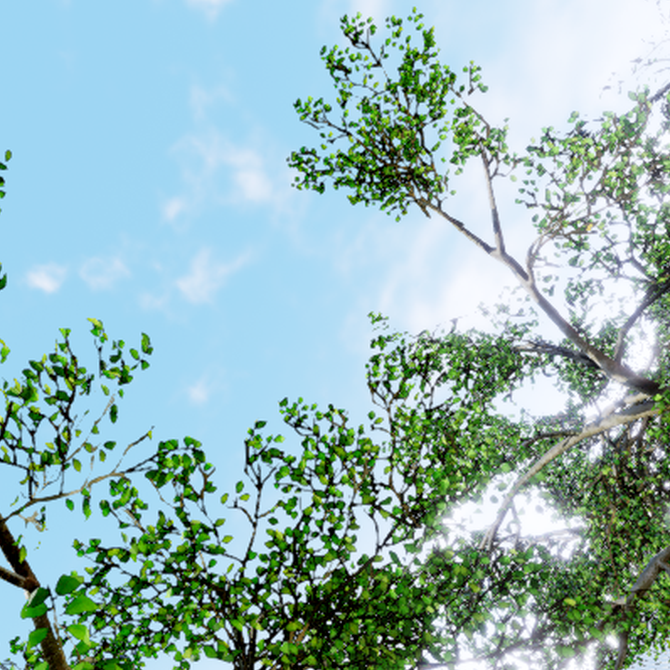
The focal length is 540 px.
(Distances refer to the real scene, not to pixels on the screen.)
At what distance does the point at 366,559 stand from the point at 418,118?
8457 mm

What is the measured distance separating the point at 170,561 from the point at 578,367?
53.3ft

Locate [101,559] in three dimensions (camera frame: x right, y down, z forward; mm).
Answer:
(-2543, 2455, 5340)

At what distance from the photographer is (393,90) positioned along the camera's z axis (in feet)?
35.3

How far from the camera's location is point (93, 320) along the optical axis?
505 centimetres

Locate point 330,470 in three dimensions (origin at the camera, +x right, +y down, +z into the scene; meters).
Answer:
(-0.09, 1.56, 6.05)

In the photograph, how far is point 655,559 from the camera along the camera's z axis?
997cm

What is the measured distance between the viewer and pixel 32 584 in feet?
17.7

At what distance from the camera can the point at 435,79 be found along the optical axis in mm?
10898

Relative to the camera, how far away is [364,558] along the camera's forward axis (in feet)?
20.5

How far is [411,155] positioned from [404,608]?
868 centimetres

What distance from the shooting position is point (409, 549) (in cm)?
534

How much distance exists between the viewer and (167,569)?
4939 millimetres

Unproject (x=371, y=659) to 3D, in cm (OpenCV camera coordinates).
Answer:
(37, 359, 575)

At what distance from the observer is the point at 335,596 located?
639 cm

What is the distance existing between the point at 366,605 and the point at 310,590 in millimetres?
1072
